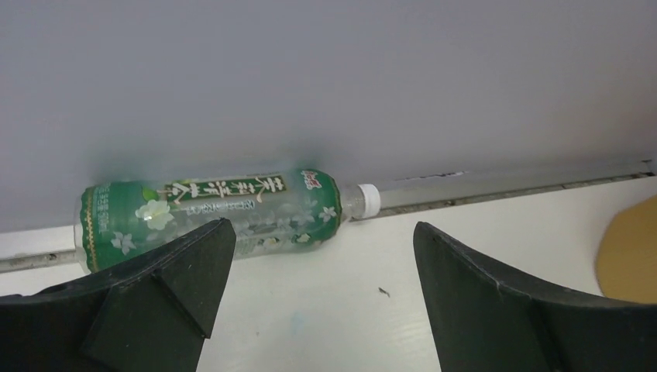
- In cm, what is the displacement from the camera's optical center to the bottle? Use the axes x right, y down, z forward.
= (-3.5, 1.4, 25.2)
